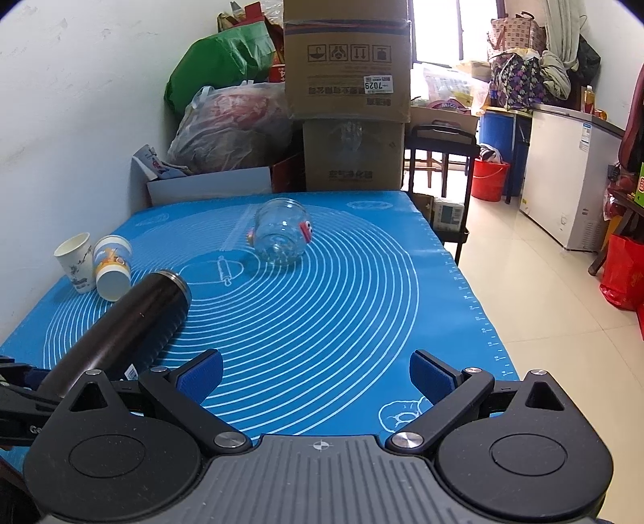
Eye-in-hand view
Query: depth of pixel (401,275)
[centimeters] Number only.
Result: 36.6
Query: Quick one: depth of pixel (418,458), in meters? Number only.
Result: 0.050
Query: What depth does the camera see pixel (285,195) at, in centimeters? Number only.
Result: 66.3
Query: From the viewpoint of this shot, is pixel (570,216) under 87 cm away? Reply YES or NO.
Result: NO.
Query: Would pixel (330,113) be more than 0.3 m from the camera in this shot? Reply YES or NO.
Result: YES.
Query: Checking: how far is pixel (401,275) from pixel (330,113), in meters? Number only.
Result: 0.396
